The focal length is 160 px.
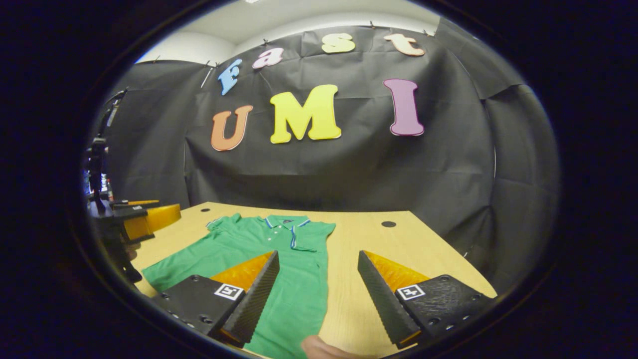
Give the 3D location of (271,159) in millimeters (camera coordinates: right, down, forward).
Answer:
(-233, -134, 733)

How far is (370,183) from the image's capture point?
2.147 ft

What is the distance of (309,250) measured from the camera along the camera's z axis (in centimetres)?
38.1

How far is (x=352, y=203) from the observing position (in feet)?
2.275

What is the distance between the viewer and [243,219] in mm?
569

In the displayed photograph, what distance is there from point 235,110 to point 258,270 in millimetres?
1008

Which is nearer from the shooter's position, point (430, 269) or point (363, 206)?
point (430, 269)

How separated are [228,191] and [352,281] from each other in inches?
33.82

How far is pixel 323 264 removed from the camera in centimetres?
32.4

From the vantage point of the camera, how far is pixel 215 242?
1.265ft

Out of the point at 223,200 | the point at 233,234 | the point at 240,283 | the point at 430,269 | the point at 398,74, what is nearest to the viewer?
the point at 240,283

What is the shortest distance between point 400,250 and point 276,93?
93.1cm

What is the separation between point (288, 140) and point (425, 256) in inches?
28.49

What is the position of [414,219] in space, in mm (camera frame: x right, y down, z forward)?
(358, 153, 521)

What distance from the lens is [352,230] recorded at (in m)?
0.496

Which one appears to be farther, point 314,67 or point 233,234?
point 314,67

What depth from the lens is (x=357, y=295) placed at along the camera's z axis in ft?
0.723

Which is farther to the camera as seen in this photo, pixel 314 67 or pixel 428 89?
pixel 314 67

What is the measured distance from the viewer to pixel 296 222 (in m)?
0.551

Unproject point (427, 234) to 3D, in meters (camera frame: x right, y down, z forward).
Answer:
(0.335, 0.179, 0.397)

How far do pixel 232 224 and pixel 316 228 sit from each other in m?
0.314

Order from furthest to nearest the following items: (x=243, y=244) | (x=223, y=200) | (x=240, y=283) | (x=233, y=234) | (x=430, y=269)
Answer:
(x=223, y=200) > (x=233, y=234) > (x=243, y=244) > (x=430, y=269) > (x=240, y=283)

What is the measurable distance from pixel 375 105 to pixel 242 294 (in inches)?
29.00
